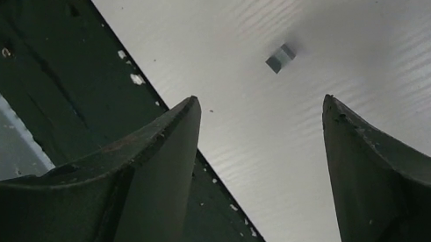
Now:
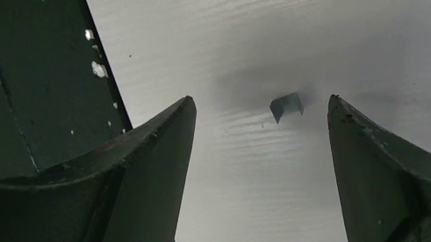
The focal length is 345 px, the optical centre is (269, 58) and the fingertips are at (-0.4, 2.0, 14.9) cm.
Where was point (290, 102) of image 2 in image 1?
[283, 54]
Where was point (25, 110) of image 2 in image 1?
[98, 129]
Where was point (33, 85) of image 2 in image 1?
[97, 107]
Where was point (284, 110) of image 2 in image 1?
[281, 64]
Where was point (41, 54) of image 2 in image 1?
[95, 82]
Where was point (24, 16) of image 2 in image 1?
[75, 56]
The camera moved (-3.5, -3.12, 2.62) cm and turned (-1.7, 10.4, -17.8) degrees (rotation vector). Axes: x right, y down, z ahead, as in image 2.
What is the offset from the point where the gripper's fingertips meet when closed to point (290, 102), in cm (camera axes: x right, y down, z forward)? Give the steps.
In image 1: (283, 54)
Lens distortion: small
With the camera's turn undone = (283, 54) rotated by (1.7, -10.4, 17.8) degrees = (223, 39)
Parallax in x = 223 - 290 = -67 px
Pixels from centre = 223 - 269 = -46 px
Depth = (focal length · move right - pixels from centre · move ahead) / parallax = (345 · (-3.5) - (-46) · 2.62) / (-67) = (-1207.5 - (-120.52)) / (-67) = -1086.98 / (-67) = 16.2 cm
Right of the camera = (x - centre x) · depth / focal length = (290 - 269) · 16.2 / 345 = 1.0 cm
Down from the camera = (y - centre y) · depth / focal length = (102 - 58) · 16.2 / 345 = 2.1 cm
From the fingertips = (right, down, depth) - fingertips = (1.0, 2.1, 16.2) - (-0.4, 2.0, 14.9) = (1.4, 0.1, 1.3) cm
Between the fingers? maybe
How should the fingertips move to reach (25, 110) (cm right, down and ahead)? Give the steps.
In image 1: (98, 129)
Lens distortion: small
With the camera's turn undone = (98, 129) rotated by (1.7, -10.4, 17.8) degrees = (-1, 54)
Parallax in y = 54 - 110 = -56 px
Pixels from centre = 54 - 58 = -4 px
Depth = (focal length · move down - pixels from centre · move ahead) / parallax = (345 · (-3.12) - (-4) · 2.62) / (-56) = (-1076.4 - (-10.48)) / (-56) = -1065.92 / (-56) = 19.0 cm
Right of the camera ≈ -13.6 cm
Down from the camera ≈ 3.0 cm
From the fingertips = (right, down, depth) - fingertips = (-13.6, 3.0, 19.0) - (-0.4, 2.0, 14.9) = (-13.2, 1.0, 4.1) cm
Between the fingers? no
